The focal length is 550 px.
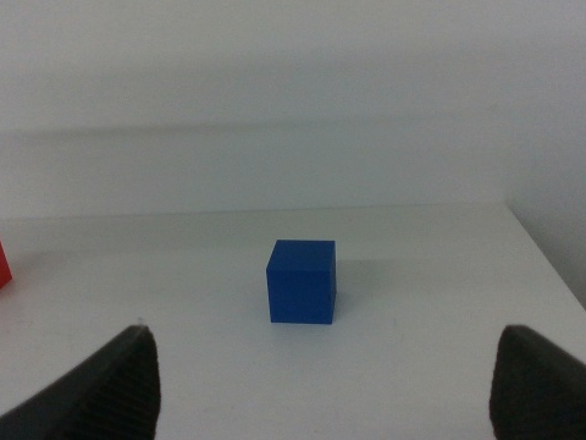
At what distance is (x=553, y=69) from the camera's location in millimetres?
577

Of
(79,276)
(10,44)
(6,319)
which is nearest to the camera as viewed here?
(6,319)

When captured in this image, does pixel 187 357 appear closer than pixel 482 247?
Yes

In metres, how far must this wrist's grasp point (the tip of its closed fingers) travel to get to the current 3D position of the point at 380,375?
0.284

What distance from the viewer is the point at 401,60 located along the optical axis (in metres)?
0.578

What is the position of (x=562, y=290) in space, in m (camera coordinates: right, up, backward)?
(0.228, -0.059, -0.469)

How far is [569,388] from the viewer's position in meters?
0.089

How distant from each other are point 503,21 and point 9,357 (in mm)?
543

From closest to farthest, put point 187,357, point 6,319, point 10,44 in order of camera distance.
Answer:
point 187,357
point 6,319
point 10,44

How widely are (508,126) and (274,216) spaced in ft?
0.913

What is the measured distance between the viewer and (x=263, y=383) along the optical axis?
0.387m

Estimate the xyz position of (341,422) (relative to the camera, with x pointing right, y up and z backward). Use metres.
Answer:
(0.030, -0.127, -0.349)

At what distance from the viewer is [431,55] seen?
0.575m

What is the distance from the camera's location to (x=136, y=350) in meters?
0.104

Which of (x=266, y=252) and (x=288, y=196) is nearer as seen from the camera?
(x=266, y=252)

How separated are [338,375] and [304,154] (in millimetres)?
303

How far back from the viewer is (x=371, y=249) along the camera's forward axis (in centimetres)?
55.6

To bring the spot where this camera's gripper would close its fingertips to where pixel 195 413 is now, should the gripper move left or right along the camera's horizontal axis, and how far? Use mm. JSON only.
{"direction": "left", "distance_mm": 71}

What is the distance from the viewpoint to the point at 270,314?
462 mm

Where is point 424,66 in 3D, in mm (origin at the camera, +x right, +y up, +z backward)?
(138, 161, -580)

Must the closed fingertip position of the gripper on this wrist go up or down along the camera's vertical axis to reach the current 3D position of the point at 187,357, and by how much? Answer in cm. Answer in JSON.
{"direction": "down", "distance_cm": 7.2}

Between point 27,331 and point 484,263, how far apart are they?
1.335ft

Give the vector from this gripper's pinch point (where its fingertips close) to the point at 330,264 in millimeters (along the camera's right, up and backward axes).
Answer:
(21, -3, -308)

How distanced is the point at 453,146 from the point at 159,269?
345mm

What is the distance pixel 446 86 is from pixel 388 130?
75mm

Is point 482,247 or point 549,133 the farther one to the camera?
point 549,133

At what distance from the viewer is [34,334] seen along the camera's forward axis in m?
0.454
